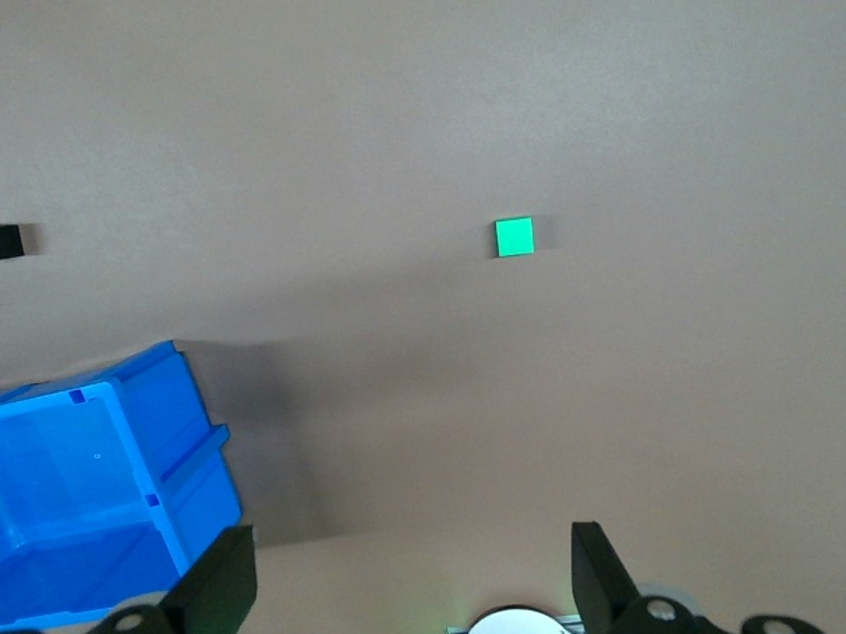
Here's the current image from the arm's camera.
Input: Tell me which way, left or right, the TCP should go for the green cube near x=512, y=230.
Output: Right.
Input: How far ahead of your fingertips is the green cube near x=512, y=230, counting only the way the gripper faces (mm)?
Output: Around 392 mm.
